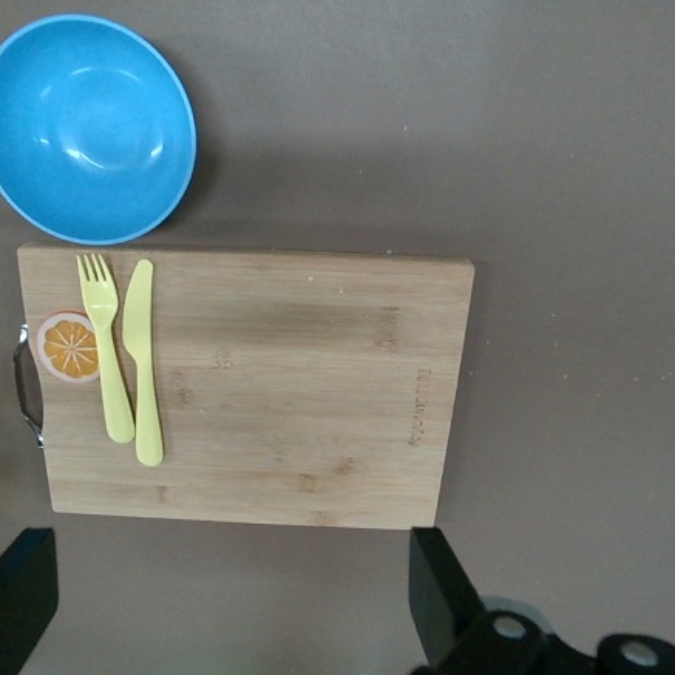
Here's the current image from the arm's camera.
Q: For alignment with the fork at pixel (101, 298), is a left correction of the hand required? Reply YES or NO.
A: YES.
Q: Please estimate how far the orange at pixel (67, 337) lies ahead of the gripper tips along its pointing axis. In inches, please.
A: Roughly 11.3 in ahead of the tips.
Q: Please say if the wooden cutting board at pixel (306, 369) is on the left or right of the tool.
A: I'd say right.
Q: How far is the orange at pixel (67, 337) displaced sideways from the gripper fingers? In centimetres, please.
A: Approximately 14.4 cm to the left.
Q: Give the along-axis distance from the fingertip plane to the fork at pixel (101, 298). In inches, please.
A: Approx. 10.9 in.
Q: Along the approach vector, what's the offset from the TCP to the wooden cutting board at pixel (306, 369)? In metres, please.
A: Something like 0.292 m.
